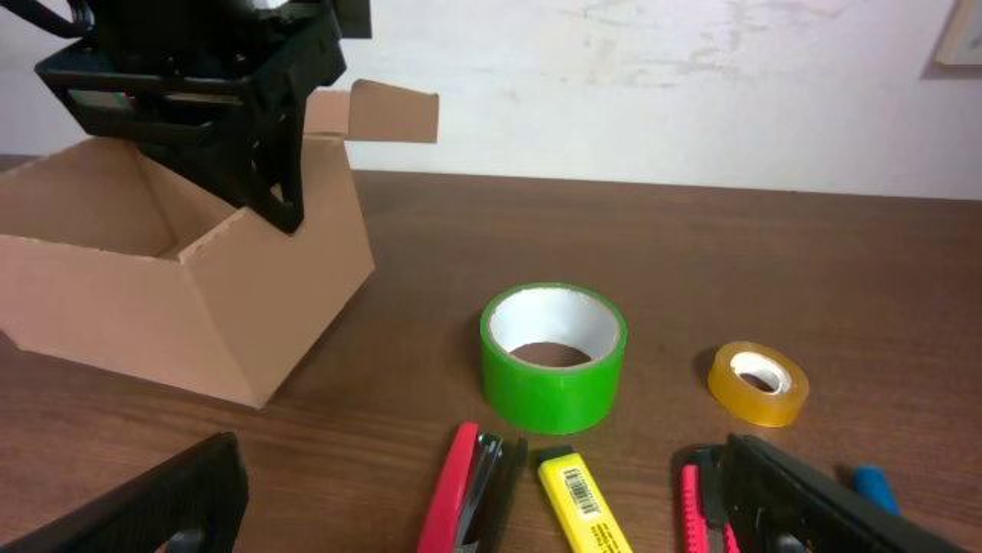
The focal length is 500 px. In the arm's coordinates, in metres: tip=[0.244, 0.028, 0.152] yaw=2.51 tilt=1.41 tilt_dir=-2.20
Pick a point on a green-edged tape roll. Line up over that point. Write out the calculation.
Green-edged tape roll: pixel (554, 400)
Spot straight below the gripper: below the picture
Gap right in the picture: about 0.036 m
Gap up in the picture: about 0.134 m
Picture right, in the arm's axes = (cos(yaw), sin(yaw)) = (cos(2.51), sin(2.51)) = (-0.807, 0.590)
Picture up, in the arm's axes = (-sin(yaw), cos(yaw)) = (-0.590, -0.807)
Move = gap right * picture right + gap up * picture up = 0.036 * (-0.807, 0.590) + 0.134 * (-0.590, -0.807) = (-0.108, -0.087) m
Target = tip + move = (0.244, 0.028) + (-0.108, -0.087) = (0.136, -0.059) m
Length of the move = sqrt((-0.108)^2 + (-0.087)^2) = 0.139 m
Lined up already (within 0.02 m)? 0.139 >= 0.02, so no
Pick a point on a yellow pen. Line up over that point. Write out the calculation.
Yellow pen: pixel (591, 529)
Spot straight below the gripper: below the picture
Gap right in the picture: about 0.046 m
Gap up in the picture: about 0.067 m
Picture right, in the arm's axes = (cos(yaw), sin(yaw)) = (cos(2.51), sin(2.51)) = (-0.807, 0.590)
Picture up, in the arm's axes = (-sin(yaw), cos(yaw)) = (-0.590, -0.807)
Move = gap right * picture right + gap up * picture up = 0.046 * (-0.807, 0.590) + 0.067 * (-0.590, -0.807) = (-0.077, -0.027) m
Target = tip + move = (0.244, 0.028) + (-0.077, -0.027) = (0.167, 0.001) m
Length of the move = sqrt((-0.077)^2 + (-0.027)^2) = 0.082 m
Lined up already (within 0.02 m)? 0.082 >= 0.02, so no
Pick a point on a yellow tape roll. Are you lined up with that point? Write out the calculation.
Yellow tape roll: pixel (748, 363)
Spot straight below the gripper: below the picture
Gap right in the picture: about 0.168 m
Gap up in the picture: about 0.179 m
Picture right, in the arm's axes = (cos(yaw), sin(yaw)) = (cos(2.51), sin(2.51)) = (-0.807, 0.590)
Picture up, in the arm's axes = (-sin(yaw), cos(yaw)) = (-0.590, -0.807)
Move = gap right * picture right + gap up * picture up = 0.168 * (-0.807, 0.590) + 0.179 * (-0.590, -0.807) = (-0.241, -0.045) m
Target = tip + move = (0.244, 0.028) + (-0.241, -0.045) = (0.003, -0.017) m
Length of the move = sqrt((-0.241)^2 + (-0.045)^2) = 0.245 m
Lined up (within 0.02 m)? 0.245 >= 0.02, so no
